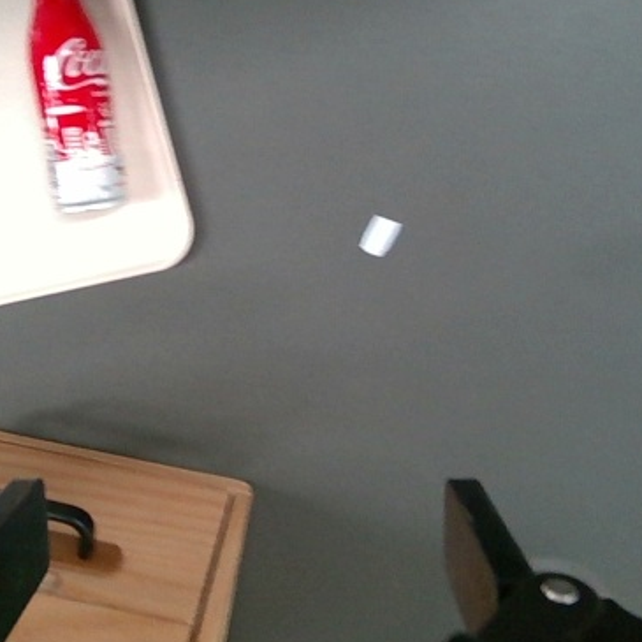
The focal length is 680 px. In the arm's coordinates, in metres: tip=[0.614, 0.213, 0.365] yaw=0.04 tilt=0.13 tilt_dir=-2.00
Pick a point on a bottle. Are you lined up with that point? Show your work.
Bottle: at (67, 51)
Where the gripper would land: (298, 211)
Gap right in the picture ≈ -0.156 m
Gap up in the picture ≈ 0.119 m
Picture right, in the arm's axes = (cos(yaw), sin(yaw)) = (cos(0.04), sin(0.04)) = (0.999, 0.040)
Picture up, in the arm's axes = (-sin(yaw), cos(yaw)) = (-0.040, 0.999)
Move = gap right * picture right + gap up * picture up = -0.156 * (0.999, 0.040) + 0.119 * (-0.040, 0.999) = (-0.161, 0.113) m
Goal = tip + move = (0.614, 0.213) + (-0.161, 0.113) = (0.453, 0.326) m
Distance to move = sqrt((-0.161)^2 + 0.113^2) = 0.197 m
Lined up (within 0.02 m)? 0.197 >= 0.02, so no
